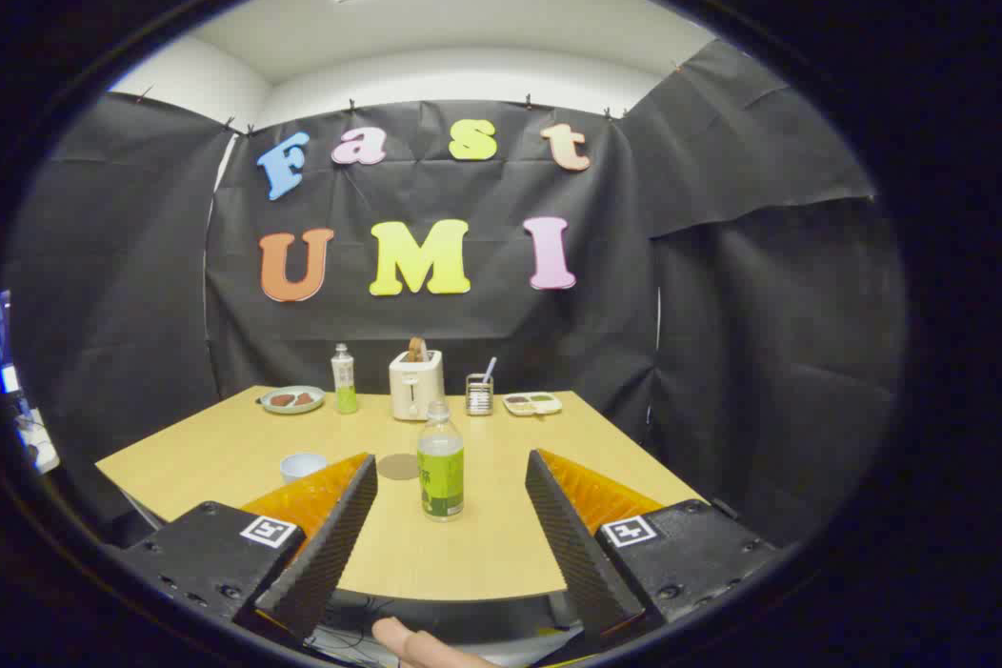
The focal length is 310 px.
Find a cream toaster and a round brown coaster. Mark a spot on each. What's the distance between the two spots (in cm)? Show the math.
Cream toaster: pixel (417, 383), depth ~ 74.0 cm
Round brown coaster: pixel (397, 466), depth ~ 51.2 cm
Difference across the image ~ 14.2 cm
Depth difference = 74.0 - 51.2 = 22.8 cm
Distance = sqrt(difference across the image**2 + depth difference**2) = sqrt(14.2**2 + 22.8**2) = 26.9 cm
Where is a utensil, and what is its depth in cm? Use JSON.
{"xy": [480, 394], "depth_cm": 79.0}
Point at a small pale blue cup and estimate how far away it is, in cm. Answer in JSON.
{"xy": [302, 466], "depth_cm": 36.7}
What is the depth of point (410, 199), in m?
1.045
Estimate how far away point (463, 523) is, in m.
0.341
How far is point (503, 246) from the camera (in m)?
1.043
